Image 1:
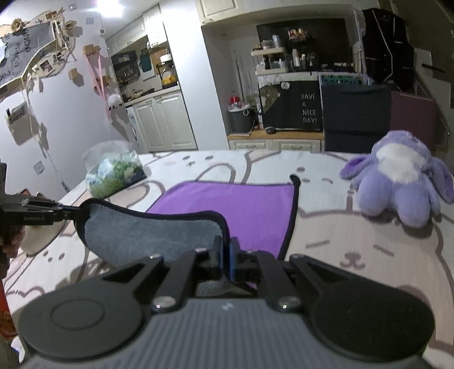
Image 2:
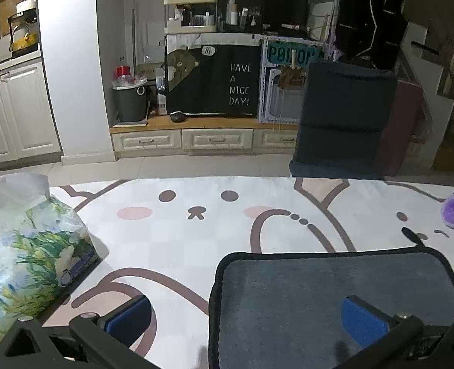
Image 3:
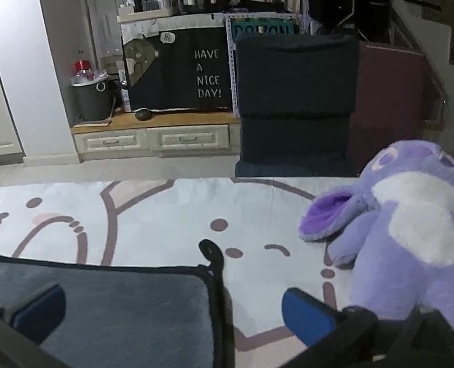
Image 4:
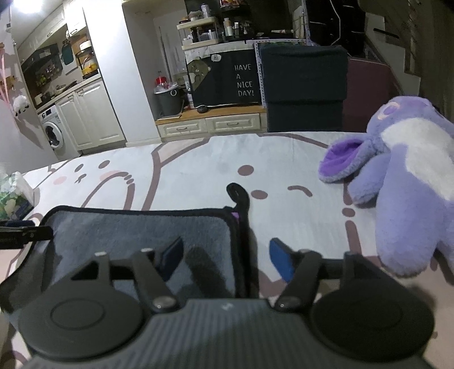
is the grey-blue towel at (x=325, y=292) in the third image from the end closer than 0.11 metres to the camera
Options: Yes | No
No
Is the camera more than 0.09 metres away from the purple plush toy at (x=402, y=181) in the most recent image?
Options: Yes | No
Yes
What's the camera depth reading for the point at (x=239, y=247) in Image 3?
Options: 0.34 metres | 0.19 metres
0.34 metres
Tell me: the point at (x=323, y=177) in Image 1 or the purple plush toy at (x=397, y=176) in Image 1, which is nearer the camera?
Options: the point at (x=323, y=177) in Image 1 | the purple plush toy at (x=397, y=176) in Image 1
the purple plush toy at (x=397, y=176) in Image 1
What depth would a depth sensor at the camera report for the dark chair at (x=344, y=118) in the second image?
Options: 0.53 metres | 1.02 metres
1.02 metres
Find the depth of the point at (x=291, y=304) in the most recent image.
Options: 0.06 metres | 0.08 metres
0.06 metres
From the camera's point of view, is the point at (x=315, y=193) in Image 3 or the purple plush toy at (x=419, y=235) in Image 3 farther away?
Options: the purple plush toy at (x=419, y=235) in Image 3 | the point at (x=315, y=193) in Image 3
the point at (x=315, y=193) in Image 3
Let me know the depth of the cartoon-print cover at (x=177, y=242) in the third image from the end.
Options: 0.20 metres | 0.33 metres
0.33 metres
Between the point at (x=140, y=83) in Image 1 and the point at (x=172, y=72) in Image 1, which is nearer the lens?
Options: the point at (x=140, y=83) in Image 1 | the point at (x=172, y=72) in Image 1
the point at (x=172, y=72) in Image 1
